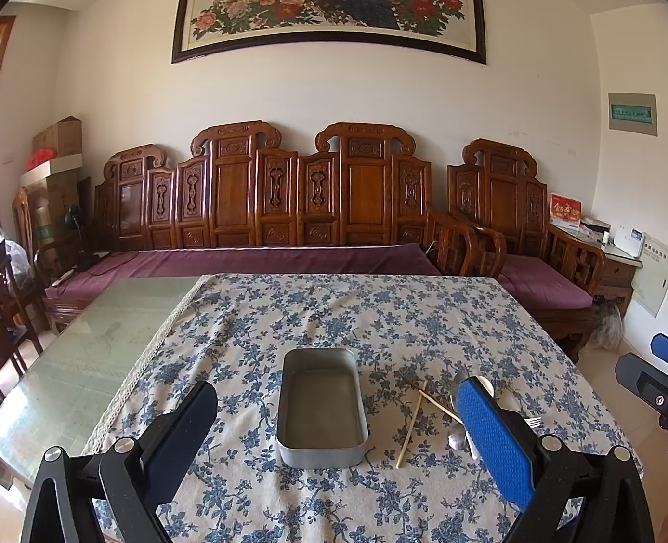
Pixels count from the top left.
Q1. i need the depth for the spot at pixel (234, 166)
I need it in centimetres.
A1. 147.4cm.

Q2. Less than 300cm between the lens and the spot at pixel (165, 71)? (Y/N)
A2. Y.

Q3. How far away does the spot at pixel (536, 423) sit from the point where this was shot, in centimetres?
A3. 37.8cm.

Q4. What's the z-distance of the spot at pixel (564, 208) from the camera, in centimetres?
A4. 145.6cm.

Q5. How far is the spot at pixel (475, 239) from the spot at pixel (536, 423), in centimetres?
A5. 73.0cm.

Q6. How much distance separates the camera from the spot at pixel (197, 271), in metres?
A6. 1.232m.

